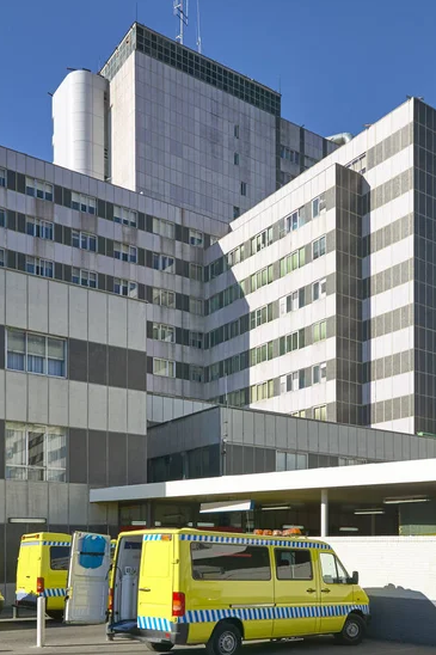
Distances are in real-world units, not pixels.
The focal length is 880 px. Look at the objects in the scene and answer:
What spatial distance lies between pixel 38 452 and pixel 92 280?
39182 mm

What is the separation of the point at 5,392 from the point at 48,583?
8.82m

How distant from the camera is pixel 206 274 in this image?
7587 cm

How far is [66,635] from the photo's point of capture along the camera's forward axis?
2070cm

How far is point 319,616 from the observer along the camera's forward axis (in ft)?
59.3

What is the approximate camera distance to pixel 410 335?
55879 millimetres

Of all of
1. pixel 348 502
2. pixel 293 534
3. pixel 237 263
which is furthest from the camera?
pixel 237 263

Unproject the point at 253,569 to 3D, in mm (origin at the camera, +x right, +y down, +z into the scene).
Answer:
(697, 4705, 17192)

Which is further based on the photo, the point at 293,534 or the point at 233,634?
the point at 293,534

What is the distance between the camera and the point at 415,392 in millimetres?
55005

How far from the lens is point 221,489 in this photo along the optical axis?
26.5 metres

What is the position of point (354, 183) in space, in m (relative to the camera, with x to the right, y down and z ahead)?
(9.43, -9.97, 61.24)

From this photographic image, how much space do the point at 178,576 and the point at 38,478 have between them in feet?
53.5

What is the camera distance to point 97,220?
229 ft

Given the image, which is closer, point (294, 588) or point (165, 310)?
point (294, 588)

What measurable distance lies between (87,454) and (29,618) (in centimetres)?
780

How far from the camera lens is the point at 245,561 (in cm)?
1707

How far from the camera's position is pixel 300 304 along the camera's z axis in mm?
62282

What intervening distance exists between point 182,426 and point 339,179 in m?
26.2

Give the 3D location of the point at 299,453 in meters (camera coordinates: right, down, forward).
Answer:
(3.74, 5.81, 40.74)

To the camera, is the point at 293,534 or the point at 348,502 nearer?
the point at 293,534

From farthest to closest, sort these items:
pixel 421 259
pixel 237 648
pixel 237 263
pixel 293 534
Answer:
pixel 237 263, pixel 421 259, pixel 293 534, pixel 237 648

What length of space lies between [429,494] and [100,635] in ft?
36.3
